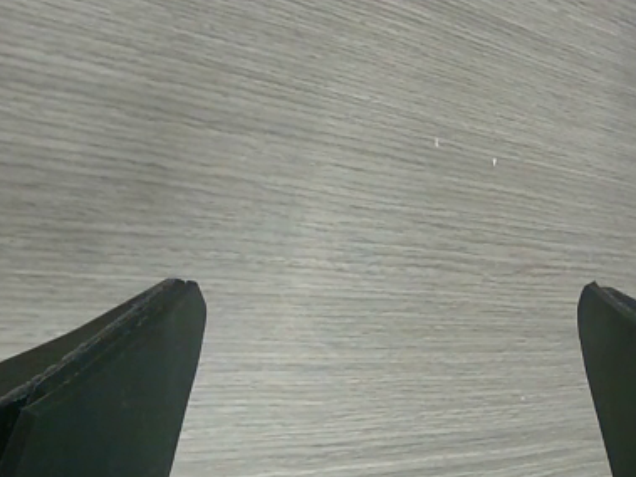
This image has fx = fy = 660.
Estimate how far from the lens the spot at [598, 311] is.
Looks like 5.2in.
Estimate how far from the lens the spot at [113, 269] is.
Looks like 9.0in.
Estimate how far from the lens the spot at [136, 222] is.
Looks like 9.1in.
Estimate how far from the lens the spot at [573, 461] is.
Looks like 14.1in.
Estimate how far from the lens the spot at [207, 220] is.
Looks like 9.5in.
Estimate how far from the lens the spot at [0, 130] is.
Looks like 8.2in.
